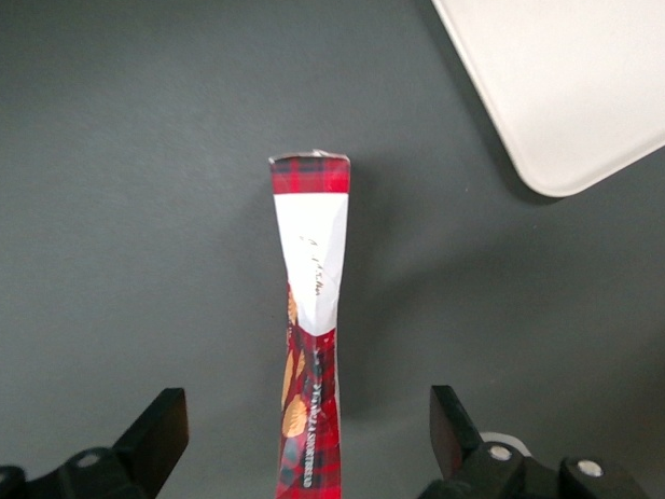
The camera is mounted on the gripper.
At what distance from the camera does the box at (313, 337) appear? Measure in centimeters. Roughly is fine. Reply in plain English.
22 centimetres from the camera.
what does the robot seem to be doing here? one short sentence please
it looks like the gripper is lining up to grab the package in front of it.
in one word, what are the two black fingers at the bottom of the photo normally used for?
gripping
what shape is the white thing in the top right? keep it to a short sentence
it looks like a rectangle with rounded corners, partly out of view.
